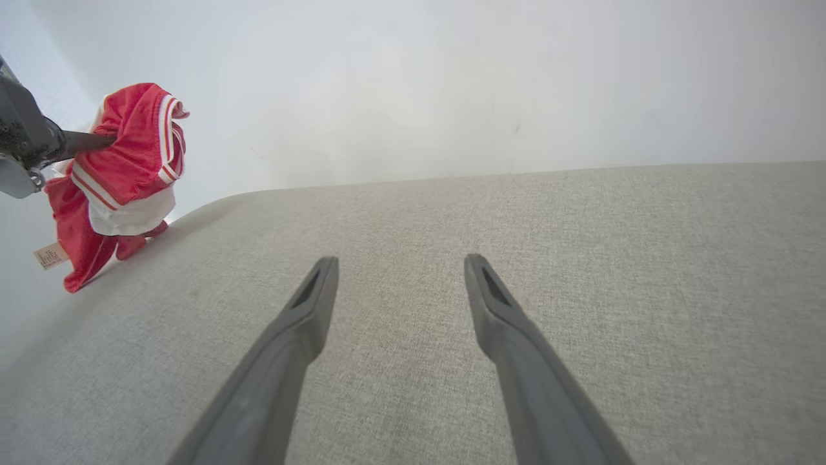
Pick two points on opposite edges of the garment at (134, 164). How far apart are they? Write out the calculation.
Actual size ≈ 24.2 cm
Edge pixels: (70, 259), (177, 101)
Size in pixels = √((177 − 70)² + (259 − 101)²) = 191 px
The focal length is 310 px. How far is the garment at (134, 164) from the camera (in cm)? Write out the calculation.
Distance from the camera = focal length × actual size ÷ size in pixels = 310 × 24.2 ÷ 191 = 39.3 cm
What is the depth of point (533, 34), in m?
0.415
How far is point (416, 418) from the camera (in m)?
0.141
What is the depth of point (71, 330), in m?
0.294
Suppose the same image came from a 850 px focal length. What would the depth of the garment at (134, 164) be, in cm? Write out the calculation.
Distance from the camera = focal length × actual size ÷ size in pixels = 850 × 24.2 ÷ 191 = 107.7 cm
